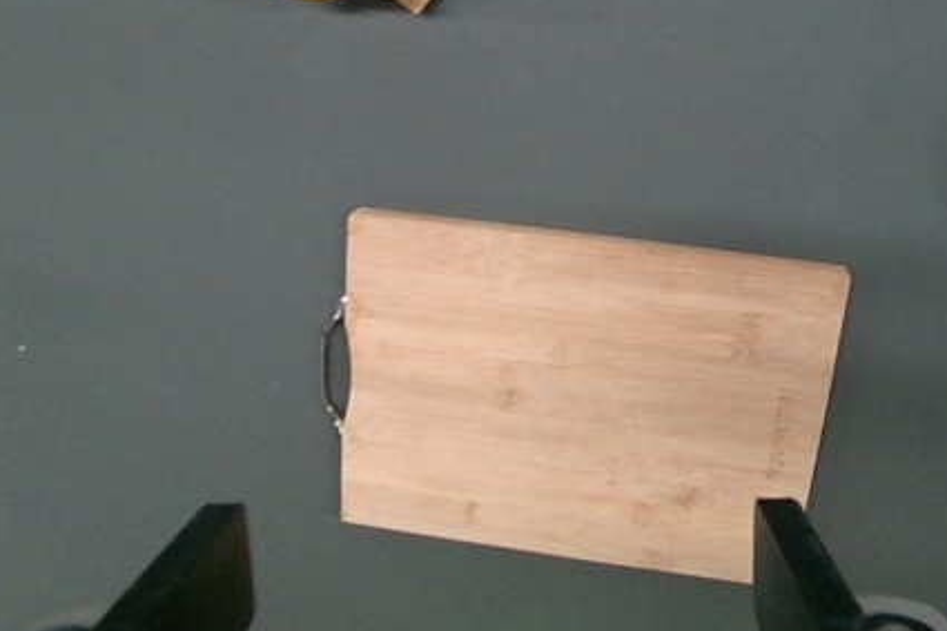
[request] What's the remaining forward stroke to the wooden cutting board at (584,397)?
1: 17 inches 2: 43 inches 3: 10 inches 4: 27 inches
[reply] 1
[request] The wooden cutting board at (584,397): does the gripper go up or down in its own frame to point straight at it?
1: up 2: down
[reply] 2
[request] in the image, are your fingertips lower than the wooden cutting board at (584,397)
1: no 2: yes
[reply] 2
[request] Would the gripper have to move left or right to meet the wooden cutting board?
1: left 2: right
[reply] 2
